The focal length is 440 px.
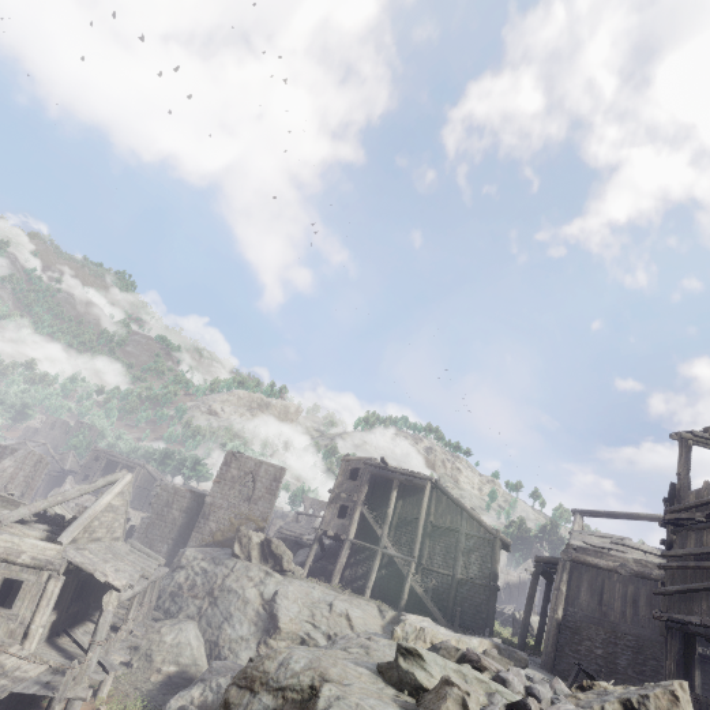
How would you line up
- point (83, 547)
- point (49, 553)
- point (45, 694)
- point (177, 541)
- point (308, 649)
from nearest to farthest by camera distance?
point (308, 649) < point (45, 694) < point (49, 553) < point (83, 547) < point (177, 541)

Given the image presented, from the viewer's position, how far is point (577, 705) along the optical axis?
8.72 metres

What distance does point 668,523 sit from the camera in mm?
13837

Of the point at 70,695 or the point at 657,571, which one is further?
the point at 657,571

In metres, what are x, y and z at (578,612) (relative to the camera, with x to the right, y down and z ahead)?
(10.47, 12.17, 19.84)

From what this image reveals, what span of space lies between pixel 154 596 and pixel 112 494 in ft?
32.0

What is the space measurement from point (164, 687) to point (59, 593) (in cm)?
800

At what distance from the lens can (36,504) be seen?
59.3 feet

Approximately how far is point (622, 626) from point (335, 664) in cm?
1774

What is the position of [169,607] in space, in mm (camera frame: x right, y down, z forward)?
(-10571, 14605, 24977)

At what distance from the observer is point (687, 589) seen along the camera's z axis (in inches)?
489

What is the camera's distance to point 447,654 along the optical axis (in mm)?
9372

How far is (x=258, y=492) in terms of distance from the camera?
41.6 meters

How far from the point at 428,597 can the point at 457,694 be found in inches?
931

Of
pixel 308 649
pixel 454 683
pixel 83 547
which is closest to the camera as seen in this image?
pixel 454 683

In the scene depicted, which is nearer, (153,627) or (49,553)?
(49,553)

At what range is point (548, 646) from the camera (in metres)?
19.5

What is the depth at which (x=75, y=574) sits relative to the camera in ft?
56.5

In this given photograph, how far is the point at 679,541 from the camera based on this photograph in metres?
13.7

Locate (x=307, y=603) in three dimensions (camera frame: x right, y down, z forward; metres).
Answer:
(-2.64, 14.08, 24.26)

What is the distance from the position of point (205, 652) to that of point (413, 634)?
15538mm

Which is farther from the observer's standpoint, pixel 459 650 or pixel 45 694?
pixel 45 694

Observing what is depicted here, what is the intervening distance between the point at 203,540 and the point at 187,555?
38.6 feet
